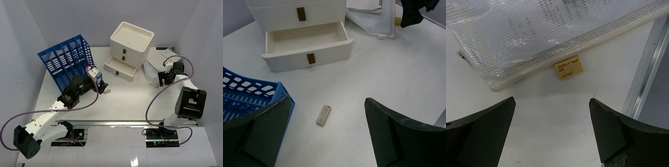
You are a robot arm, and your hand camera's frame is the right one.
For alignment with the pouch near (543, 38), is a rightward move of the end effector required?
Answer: No.
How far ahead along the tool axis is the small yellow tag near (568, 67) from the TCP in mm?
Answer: Around 45 millimeters.
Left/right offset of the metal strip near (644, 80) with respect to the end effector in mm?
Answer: Right by 142 millimeters.
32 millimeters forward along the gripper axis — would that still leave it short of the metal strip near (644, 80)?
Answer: Yes.
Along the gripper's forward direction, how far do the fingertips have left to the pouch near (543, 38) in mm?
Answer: Around 66 millimeters.
